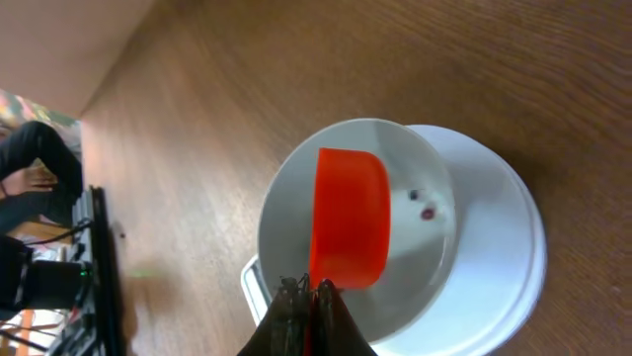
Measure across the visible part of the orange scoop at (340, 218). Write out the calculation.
Real size ≈ 2.7 cm
Edge pixels: (313, 217), (389, 222)
Apparent size = √((389 - 313)² + (222 - 217)²) = 76 px
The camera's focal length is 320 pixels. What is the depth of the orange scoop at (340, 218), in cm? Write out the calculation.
Depth = focal length × real size / apparent size = 320 × 2.7 / 76 = 11.4 cm
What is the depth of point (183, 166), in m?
0.445
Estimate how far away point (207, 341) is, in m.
0.317
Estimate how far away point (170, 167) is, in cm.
46.5
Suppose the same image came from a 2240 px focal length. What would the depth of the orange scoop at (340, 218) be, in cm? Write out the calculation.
Depth = focal length × real size / apparent size = 2240 × 2.7 / 76 = 79.6 cm
